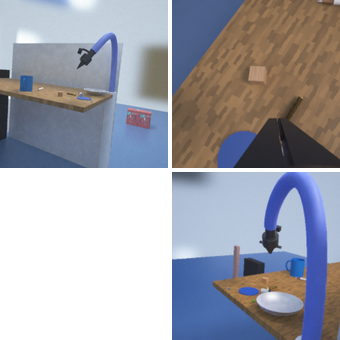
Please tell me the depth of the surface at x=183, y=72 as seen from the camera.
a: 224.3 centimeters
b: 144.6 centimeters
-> b: 144.6 centimeters
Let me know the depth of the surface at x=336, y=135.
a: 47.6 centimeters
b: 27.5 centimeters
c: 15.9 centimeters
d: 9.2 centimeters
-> b: 27.5 centimeters
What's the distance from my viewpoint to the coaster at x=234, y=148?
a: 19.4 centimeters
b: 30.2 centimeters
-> b: 30.2 centimeters
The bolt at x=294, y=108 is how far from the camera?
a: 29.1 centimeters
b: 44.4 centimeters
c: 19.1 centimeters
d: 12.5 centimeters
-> a: 29.1 centimeters
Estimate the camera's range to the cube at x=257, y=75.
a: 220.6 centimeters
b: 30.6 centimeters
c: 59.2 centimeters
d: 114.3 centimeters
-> b: 30.6 centimeters
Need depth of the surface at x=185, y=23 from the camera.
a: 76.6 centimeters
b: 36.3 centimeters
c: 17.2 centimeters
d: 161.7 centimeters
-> d: 161.7 centimeters
